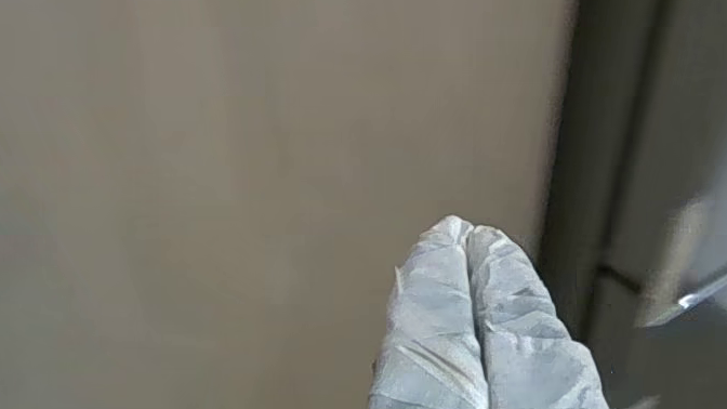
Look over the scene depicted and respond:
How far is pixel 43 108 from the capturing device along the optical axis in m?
0.280

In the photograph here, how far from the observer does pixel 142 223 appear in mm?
326

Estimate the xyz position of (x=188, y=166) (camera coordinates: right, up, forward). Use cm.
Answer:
(-7.8, 1.7, 32.5)

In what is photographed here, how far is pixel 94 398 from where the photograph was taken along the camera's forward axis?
0.361m

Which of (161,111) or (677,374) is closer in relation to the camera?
(161,111)

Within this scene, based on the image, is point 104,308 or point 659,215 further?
point 659,215

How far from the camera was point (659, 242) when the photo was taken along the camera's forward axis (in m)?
0.451

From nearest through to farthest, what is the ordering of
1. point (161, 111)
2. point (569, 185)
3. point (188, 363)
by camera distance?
1. point (161, 111)
2. point (188, 363)
3. point (569, 185)

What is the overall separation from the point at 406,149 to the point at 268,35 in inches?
4.32

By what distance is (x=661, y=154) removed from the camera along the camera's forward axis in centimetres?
43.0

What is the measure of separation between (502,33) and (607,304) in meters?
0.242

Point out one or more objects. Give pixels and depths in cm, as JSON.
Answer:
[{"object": "matte beige panel", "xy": [90, 268], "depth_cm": 32.3}]

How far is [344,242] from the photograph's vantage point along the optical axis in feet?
1.322

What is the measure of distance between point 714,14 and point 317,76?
8.40 inches

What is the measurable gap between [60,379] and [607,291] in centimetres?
37.7

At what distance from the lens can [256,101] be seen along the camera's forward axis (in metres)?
0.327

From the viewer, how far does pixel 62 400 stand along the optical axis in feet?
1.152

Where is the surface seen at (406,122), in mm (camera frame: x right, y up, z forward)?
(23, 43, 383)
